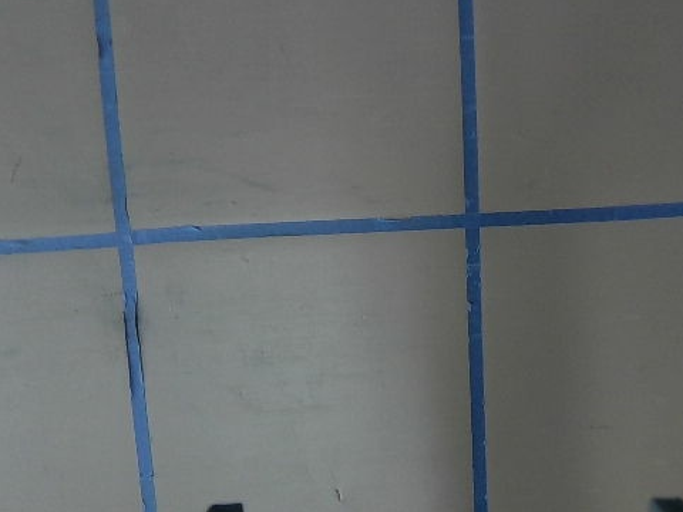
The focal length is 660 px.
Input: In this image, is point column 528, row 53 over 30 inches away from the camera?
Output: No
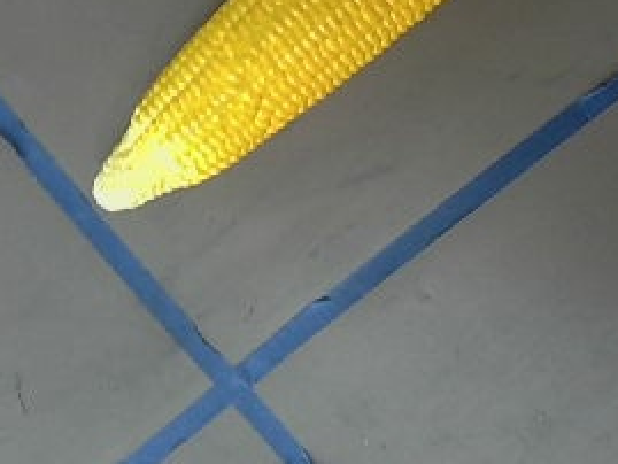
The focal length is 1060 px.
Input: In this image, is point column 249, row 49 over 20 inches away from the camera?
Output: No
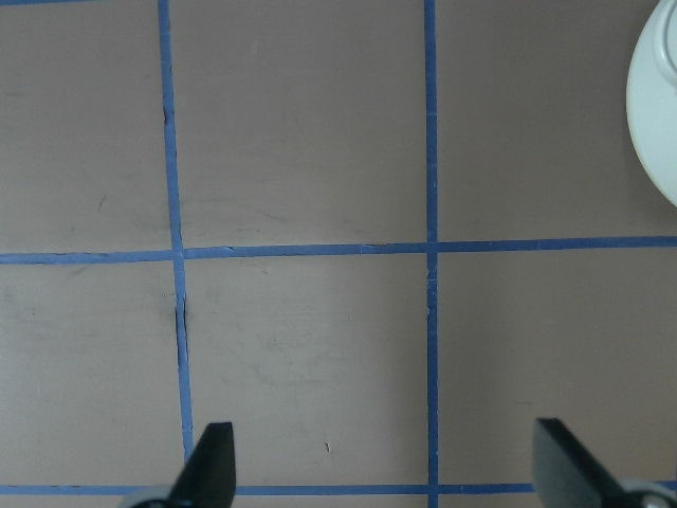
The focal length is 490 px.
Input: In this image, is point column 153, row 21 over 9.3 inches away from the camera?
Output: Yes
